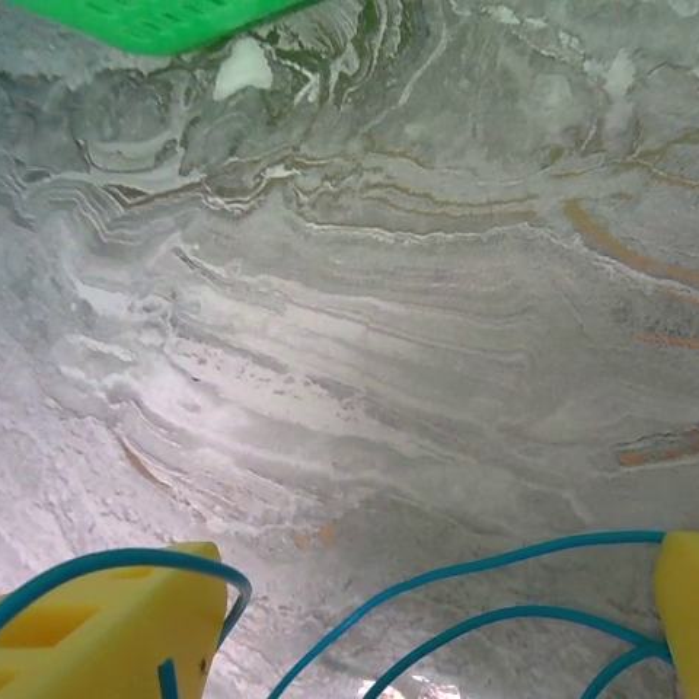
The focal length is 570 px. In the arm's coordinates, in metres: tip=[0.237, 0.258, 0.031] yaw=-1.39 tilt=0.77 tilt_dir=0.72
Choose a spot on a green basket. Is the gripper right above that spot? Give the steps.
Green basket: pixel (158, 28)
Going straight down, the gripper lands at: (484, 550)
Error right in the picture ≈ -0.076 m
Error up in the picture ≈ 0.129 m
Picture right, in the arm's axes = (cos(yaw), sin(yaw)) = (cos(-1.39), sin(-1.39)) = (0.180, -0.984)
Picture up, in the arm's axes = (-sin(yaw), cos(yaw)) = (0.984, 0.180)
Move = error right * picture right + error up * picture up = -0.076 * (0.180, -0.984) + 0.129 * (0.984, 0.180) = (0.113, 0.098) m
New position = tip + move = (0.237, 0.258) + (0.113, 0.098) = (0.350, 0.356) m
Distance to move = sqrt(0.113^2 + 0.098^2) = 0.150 m
Lined up (within 0.02 m)? 0.150 >= 0.02, so no
